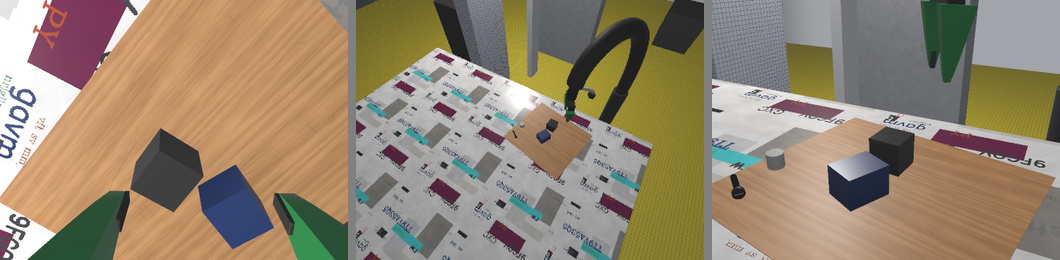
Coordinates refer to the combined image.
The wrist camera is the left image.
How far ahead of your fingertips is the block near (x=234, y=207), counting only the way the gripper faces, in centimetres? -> 10.0 centimetres.
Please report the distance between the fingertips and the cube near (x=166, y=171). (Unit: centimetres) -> 10.0 centimetres.
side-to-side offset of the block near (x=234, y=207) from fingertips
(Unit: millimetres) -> Right 39 millimetres.
